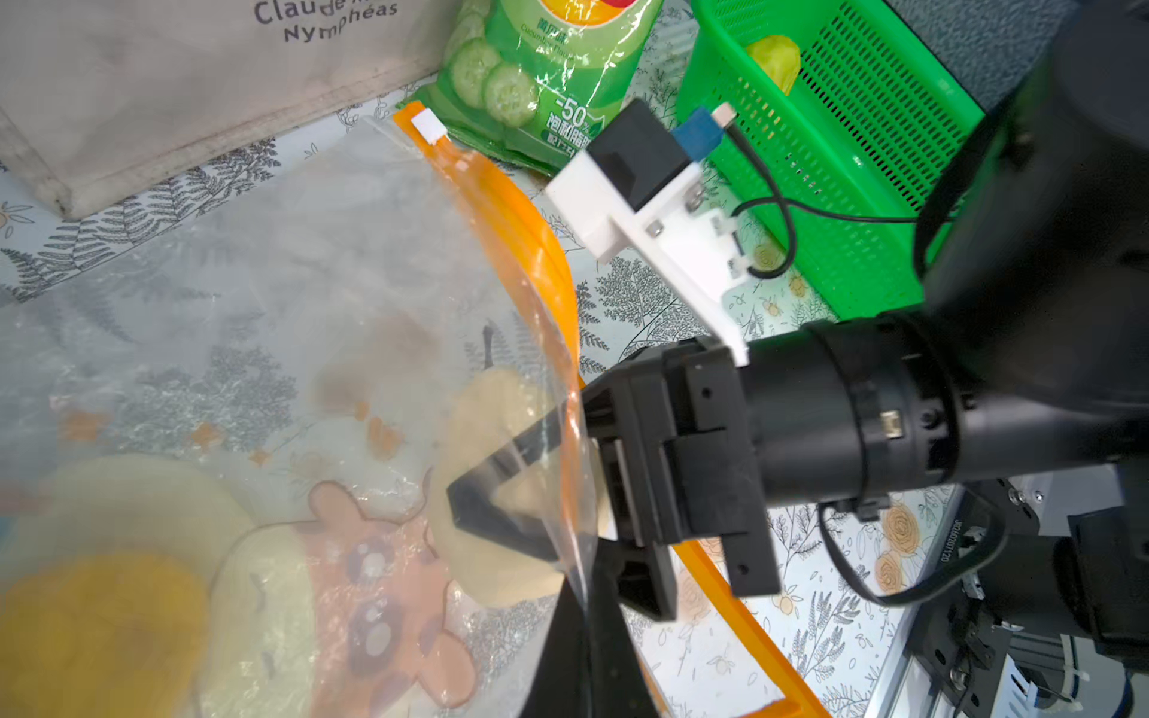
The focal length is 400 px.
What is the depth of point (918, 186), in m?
0.451
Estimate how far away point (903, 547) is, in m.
0.329
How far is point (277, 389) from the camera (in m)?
0.228
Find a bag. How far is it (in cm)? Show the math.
Pixel: (540, 61)
Edge pixels: (454, 30), (623, 96)
Size in pixels = √((623 - 454)² + (96 - 30)²) = 181 px
True size ≈ 12.0 cm
Depth = focal length · true size / size in pixels = 400 · 12.0 / 181 = 26.5 cm
